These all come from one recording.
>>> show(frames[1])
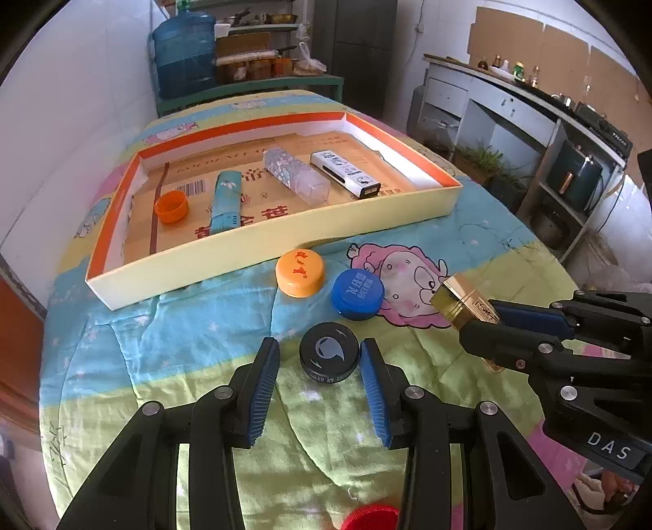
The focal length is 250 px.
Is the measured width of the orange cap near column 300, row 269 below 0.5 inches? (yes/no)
No

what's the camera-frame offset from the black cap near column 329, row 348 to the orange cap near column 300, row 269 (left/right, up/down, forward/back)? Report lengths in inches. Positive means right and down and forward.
-0.6, -1.5, +1.1

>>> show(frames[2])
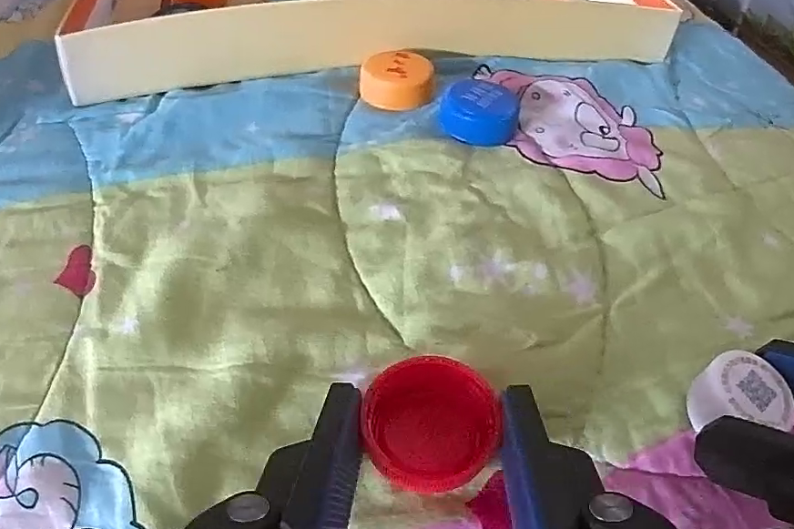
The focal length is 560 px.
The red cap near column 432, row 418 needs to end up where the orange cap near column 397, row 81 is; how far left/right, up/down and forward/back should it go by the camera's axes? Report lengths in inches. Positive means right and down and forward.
-0.5, -4.0, +3.4

